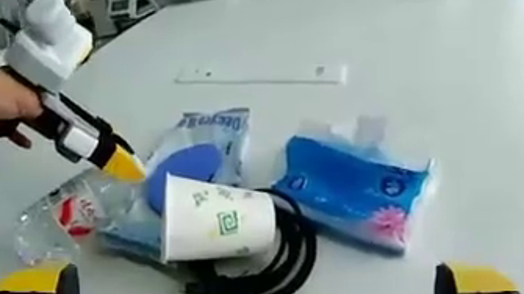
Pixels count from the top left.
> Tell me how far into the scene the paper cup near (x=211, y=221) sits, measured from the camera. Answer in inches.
9.6 inches
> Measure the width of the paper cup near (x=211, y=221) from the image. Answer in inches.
2.3 inches
